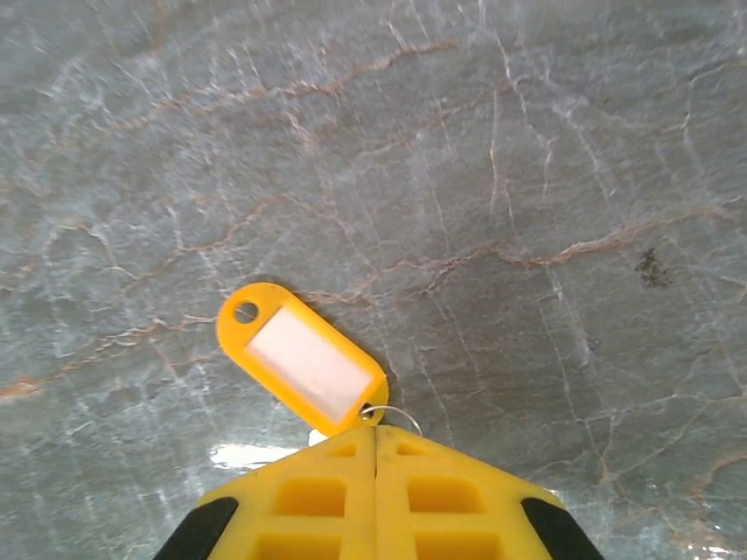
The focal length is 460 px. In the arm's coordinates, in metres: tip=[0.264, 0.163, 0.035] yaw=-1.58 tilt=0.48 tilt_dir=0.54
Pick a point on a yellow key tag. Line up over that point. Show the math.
Yellow key tag: at (276, 338)
Going straight down, the gripper lands at: (403, 411)
Offset right in the image ≈ -0.034 m
Offset up in the image ≈ 0.018 m
Image right, in the arm's axes = (cos(yaw), sin(yaw)) = (cos(-1.58), sin(-1.58)) = (-0.009, -1.000)
Image up, in the arm's axes = (-sin(yaw), cos(yaw)) = (1.000, -0.009)
Move = offset right × image right + offset up × image up = -0.034 × (-0.009, -1.000) + 0.018 × (1.000, -0.009) = (0.018, 0.034) m
Goal = tip + move = (0.264, 0.163) + (0.018, 0.034) = (0.282, 0.197) m
Length of the move = √(0.018² + 0.034²) = 0.038 m
Lined up before moving (within 0.02 m)? 0.038 ≥ 0.02, so no
